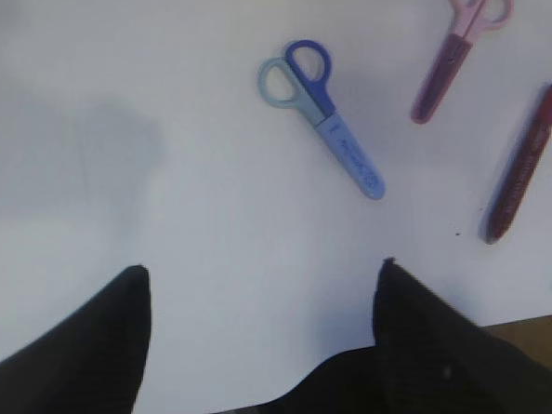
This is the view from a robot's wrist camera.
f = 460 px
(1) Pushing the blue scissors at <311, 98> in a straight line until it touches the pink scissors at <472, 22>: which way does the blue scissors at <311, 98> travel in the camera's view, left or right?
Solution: Right
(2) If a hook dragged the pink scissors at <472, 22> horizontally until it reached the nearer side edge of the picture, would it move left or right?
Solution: Right
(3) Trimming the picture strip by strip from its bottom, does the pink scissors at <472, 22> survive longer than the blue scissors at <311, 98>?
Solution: Yes
